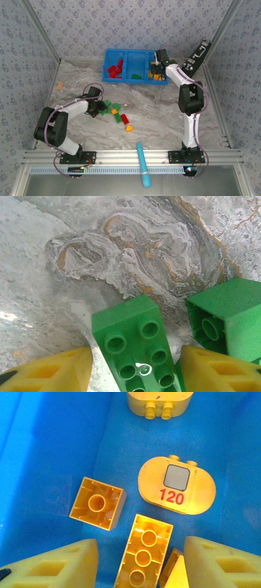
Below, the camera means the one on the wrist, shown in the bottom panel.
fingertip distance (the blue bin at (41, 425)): 8 cm
